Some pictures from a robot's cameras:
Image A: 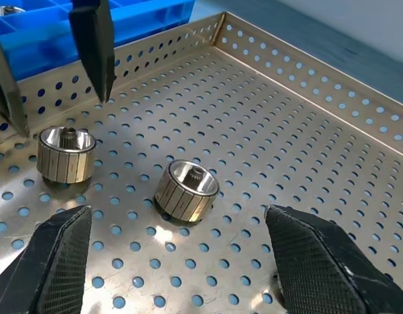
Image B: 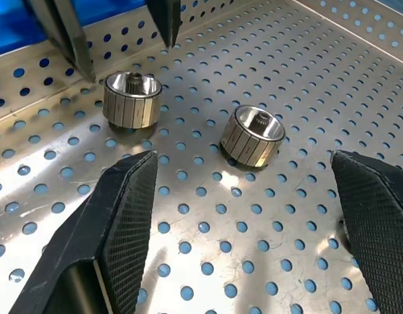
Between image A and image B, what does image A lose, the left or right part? left
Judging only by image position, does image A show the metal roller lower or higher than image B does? lower
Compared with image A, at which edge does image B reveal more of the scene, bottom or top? bottom
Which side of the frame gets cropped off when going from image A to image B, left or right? right
